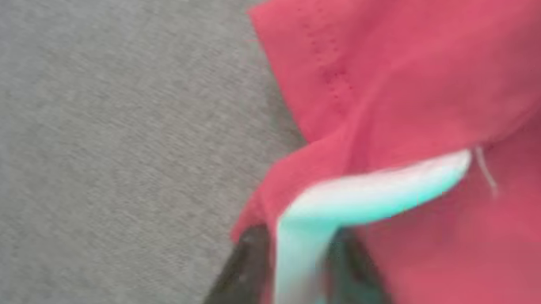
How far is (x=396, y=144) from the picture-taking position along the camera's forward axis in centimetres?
9.4

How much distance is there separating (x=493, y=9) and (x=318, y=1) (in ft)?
0.14

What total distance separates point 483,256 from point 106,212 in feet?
0.37

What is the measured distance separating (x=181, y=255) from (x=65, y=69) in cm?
8.5

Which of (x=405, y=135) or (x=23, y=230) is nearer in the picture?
(x=405, y=135)

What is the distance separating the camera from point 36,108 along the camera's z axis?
0.15 m

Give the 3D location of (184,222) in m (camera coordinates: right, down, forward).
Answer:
(-0.026, 0.022, 0.121)

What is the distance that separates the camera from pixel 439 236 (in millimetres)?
98

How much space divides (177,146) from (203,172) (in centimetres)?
1.4

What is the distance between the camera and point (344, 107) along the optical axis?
4.06 inches

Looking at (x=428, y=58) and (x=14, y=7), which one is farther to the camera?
(x=14, y=7)

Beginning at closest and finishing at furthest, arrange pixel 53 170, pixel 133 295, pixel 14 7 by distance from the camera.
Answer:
pixel 133 295, pixel 53 170, pixel 14 7

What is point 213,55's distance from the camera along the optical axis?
138mm

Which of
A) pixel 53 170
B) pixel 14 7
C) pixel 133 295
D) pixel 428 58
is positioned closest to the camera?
pixel 428 58

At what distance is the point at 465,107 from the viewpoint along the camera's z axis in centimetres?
9.1

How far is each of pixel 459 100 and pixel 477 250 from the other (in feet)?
0.13

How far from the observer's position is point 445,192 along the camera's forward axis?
3.92 inches

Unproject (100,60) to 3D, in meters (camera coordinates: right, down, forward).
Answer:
(-0.061, -0.032, 0.149)

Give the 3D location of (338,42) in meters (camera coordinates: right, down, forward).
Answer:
(0.017, -0.028, 0.103)

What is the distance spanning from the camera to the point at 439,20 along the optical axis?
0.10 m

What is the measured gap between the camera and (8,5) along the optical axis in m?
0.17

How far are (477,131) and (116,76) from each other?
0.12m

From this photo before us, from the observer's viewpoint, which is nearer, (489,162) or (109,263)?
(489,162)
